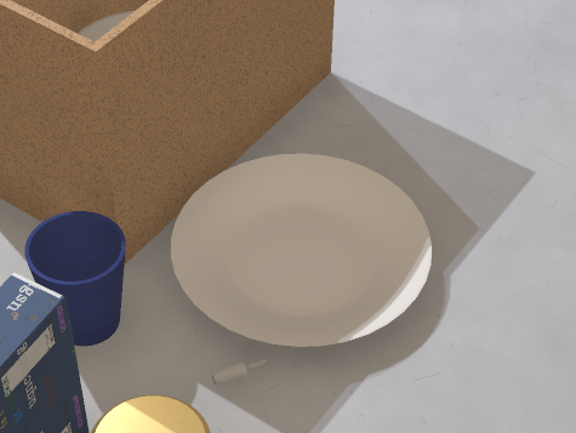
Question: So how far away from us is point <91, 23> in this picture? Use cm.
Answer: 117.1cm

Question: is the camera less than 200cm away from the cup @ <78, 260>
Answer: yes

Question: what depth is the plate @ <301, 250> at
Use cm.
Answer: 105.6cm

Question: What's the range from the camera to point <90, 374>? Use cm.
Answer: 97.3cm

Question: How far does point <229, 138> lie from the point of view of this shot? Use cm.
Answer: 110.6cm

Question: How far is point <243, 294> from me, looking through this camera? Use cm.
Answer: 102.3cm

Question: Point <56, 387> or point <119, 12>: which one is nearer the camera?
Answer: point <56, 387>

